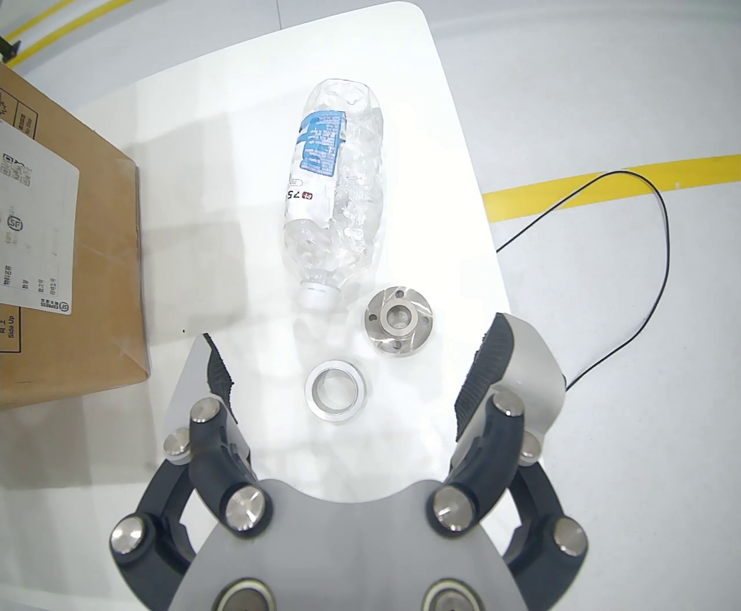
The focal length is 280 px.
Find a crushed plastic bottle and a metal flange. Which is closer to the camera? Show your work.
Crushed plastic bottle: at (336, 191), depth ~ 21.5 cm
Metal flange: at (399, 320), depth ~ 24.0 cm
Comparison: 21.5 < 24.0
Answer: crushed plastic bottle
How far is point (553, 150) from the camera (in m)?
0.897
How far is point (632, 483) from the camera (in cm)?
72.0
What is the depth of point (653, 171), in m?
0.852
